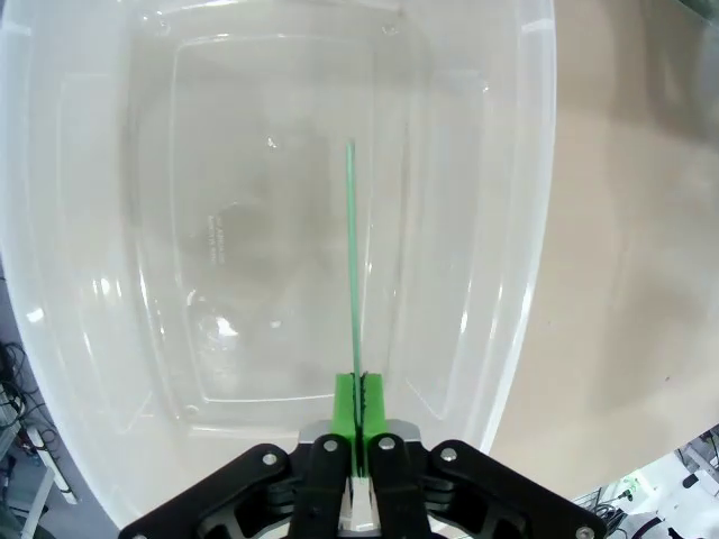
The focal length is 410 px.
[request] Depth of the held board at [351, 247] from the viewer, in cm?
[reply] ~23.8 centimetres
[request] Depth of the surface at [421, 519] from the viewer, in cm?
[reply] ~7.6 centimetres
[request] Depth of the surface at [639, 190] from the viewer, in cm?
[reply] ~27.3 centimetres
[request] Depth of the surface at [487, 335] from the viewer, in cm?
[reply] ~17.8 centimetres
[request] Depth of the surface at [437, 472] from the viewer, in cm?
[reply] ~9.7 centimetres
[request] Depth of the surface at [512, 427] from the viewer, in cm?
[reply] ~33.8 centimetres
